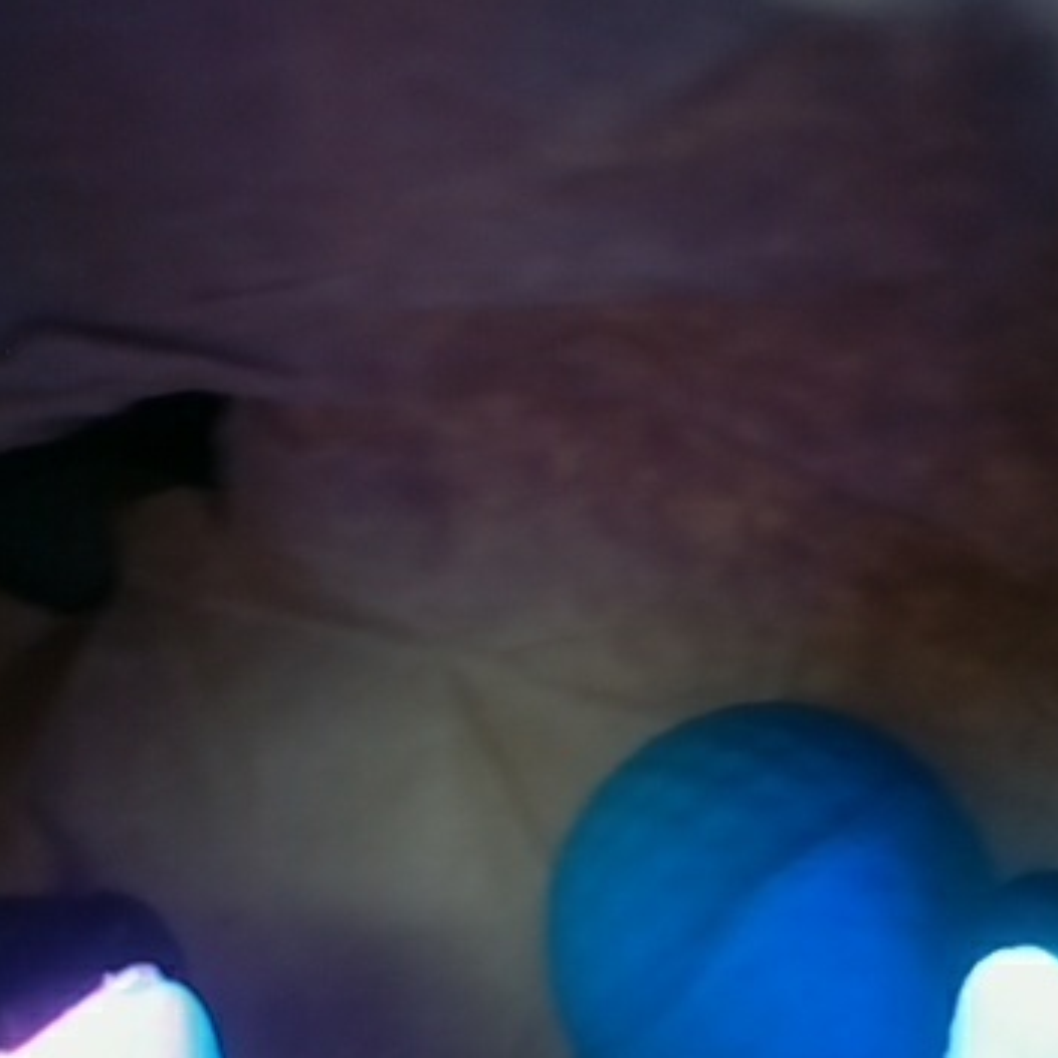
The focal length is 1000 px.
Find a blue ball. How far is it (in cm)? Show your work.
Pixel: (767, 941)
Opposite edges: (548, 889), (951, 994)
Apparent span = √((951 - 548)² + (994 - 889)²) = 416 px
Real span ≈ 3.3 cm
Distance = focal length · real span / apparent span = 1000 · 3.3 / 416 = 7.9 cm
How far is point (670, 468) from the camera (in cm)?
10.4
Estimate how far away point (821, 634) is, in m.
0.110
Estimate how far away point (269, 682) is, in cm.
11.3
